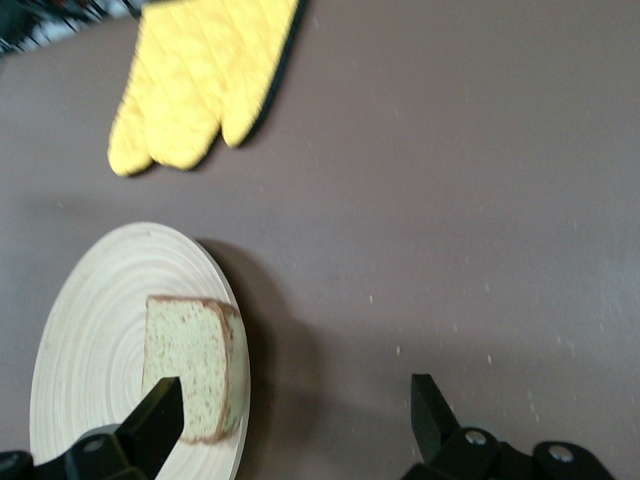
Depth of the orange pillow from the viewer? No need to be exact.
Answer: not in frame
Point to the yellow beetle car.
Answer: yellow beetle car not visible
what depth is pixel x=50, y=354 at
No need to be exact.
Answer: 42cm
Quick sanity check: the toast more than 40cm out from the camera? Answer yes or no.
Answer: no
